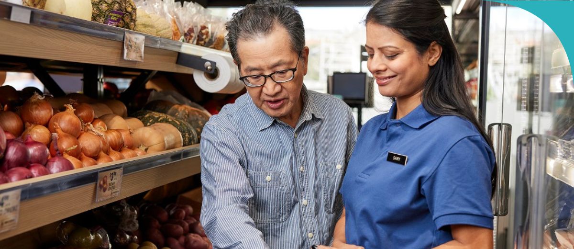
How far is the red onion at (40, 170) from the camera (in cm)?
146.0
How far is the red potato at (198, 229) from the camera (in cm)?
287.3
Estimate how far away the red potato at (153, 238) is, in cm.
264.3
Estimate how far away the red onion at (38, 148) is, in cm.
153.8
